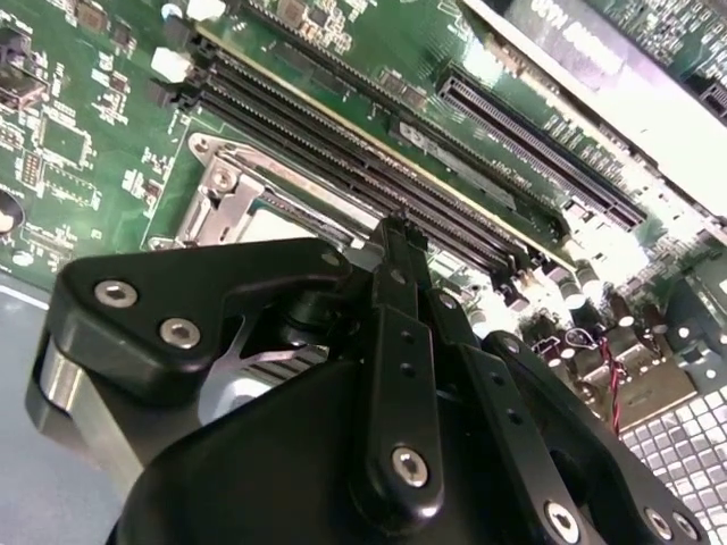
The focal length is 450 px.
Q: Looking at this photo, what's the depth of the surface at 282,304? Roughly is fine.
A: I'd say 105 millimetres.
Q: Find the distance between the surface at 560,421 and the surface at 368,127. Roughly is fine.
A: I get 89 millimetres.
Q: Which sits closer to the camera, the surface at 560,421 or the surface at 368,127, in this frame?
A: The surface at 560,421 sits closer.
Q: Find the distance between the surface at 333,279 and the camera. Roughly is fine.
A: Depth: 106 millimetres.
